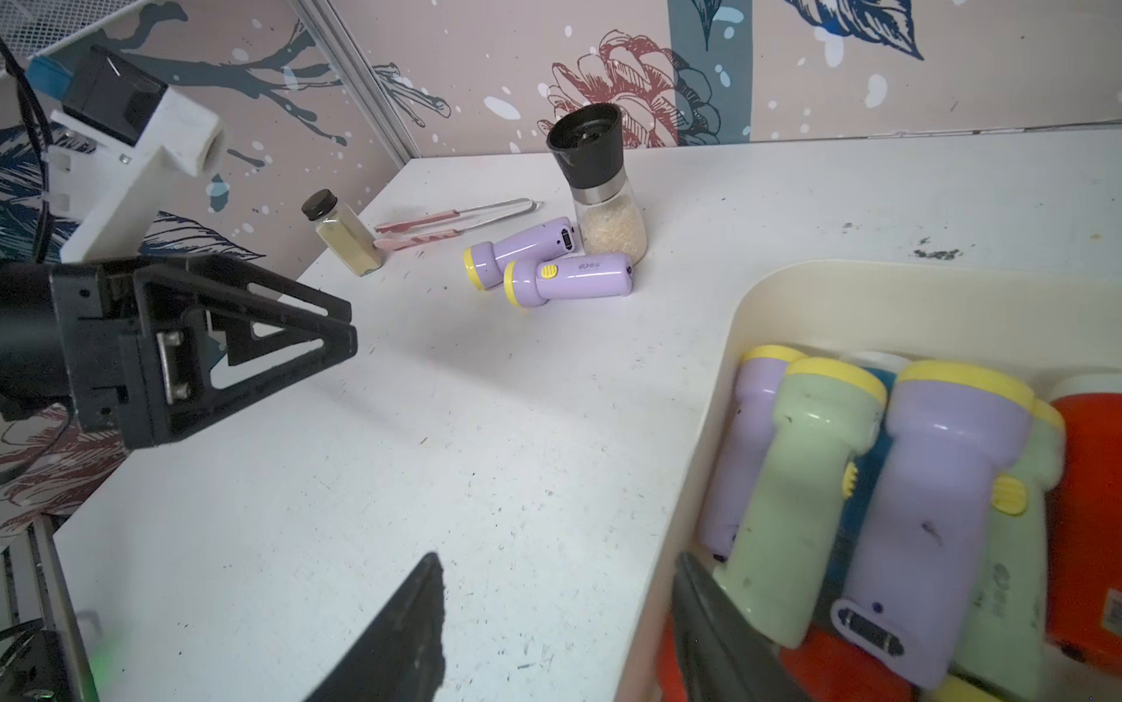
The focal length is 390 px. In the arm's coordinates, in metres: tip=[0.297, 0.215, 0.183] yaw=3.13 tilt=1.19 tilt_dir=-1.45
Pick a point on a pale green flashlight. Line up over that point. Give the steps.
Pale green flashlight: pixel (789, 497)
Where the gripper would land: (629, 627)
Error right in the image ≈ 0.076 m
Error up in the image ≈ 0.045 m
Image right, in the arm's axes = (cos(yaw), sin(yaw)) = (cos(3.13), sin(3.13)) = (-1.000, 0.012)
Image up, in the arm's axes = (-sin(yaw), cos(yaw)) = (-0.012, -1.000)
Move = error right * image right + error up * image up = 0.076 * (-1.000, 0.012) + 0.045 * (-0.012, -1.000) = (-0.077, -0.044) m
New position = tip + move = (0.297, 0.215) + (-0.077, -0.044) = (0.220, 0.171) m
Length of the move = sqrt((-0.077)^2 + (-0.044)^2) = 0.089 m
Lined up to begin with (within 0.02 m)? 0.089 >= 0.02, so no
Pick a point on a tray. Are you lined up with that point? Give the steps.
Tray: pixel (848, 285)
Where the gripper would land: (629, 627)
Error right in the image ≈ 0.147 m
Error up in the image ≈ 0.156 m
Image right, in the arm's axes = (cos(yaw), sin(yaw)) = (cos(3.13), sin(3.13)) = (-1.000, 0.012)
Image up, in the arm's axes = (-sin(yaw), cos(yaw)) = (-0.012, -1.000)
Move = error right * image right + error up * image up = 0.147 * (-1.000, 0.012) + 0.156 * (-0.012, -1.000) = (-0.149, -0.154) m
New position = tip + move = (0.297, 0.215) + (-0.149, -0.154) = (0.148, 0.061) m
Length of the move = sqrt((-0.149)^2 + (-0.154)^2) = 0.214 m
Lined up (within 0.02 m)? 0.214 >= 0.02, so no
